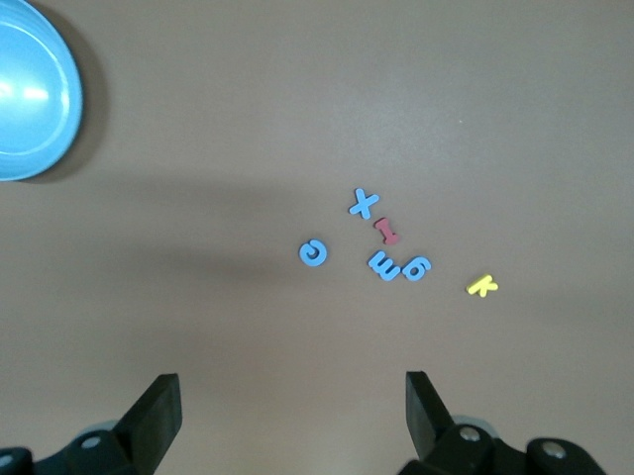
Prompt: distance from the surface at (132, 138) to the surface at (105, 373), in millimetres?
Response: 311 mm.

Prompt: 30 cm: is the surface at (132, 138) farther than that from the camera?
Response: Yes.

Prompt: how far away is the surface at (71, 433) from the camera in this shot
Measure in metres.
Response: 0.526 m.

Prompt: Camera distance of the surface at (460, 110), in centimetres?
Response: 43.6 cm.

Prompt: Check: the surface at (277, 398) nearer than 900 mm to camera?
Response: Yes.

